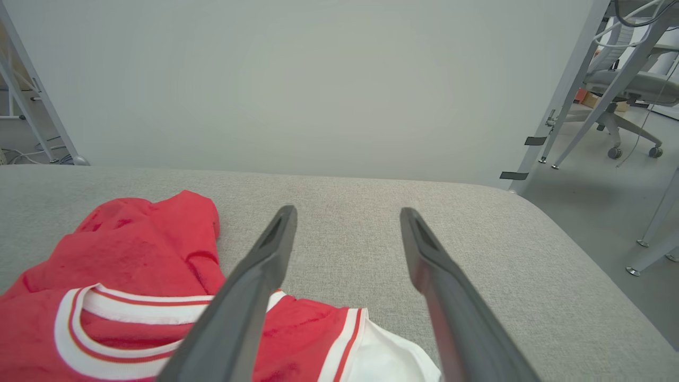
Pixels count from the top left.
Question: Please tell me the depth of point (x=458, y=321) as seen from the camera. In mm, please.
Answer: Approx. 63 millimetres

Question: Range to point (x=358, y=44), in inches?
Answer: Approx. 19.8 inches

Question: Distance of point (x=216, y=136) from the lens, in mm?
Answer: Approx. 635 millimetres

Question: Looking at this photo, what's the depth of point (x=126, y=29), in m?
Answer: Approx. 0.510 metres

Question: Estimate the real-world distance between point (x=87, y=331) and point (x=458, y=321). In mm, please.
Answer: Approx. 236 millimetres

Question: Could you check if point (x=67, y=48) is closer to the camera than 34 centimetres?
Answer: No

